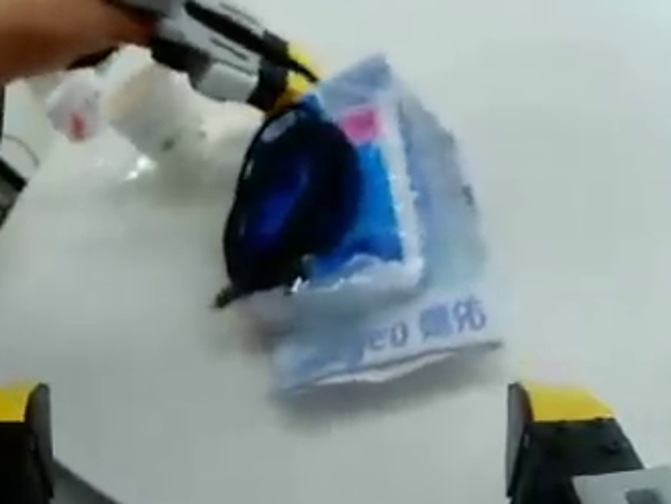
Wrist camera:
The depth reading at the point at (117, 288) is 11.8 inches.
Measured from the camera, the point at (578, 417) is 3.5 inches away.
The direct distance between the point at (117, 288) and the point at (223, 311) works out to 4.4 inches.
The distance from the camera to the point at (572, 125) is 8.5 inches.
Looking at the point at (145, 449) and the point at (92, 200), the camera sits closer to the point at (145, 449).
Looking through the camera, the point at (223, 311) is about 9.8 inches away.
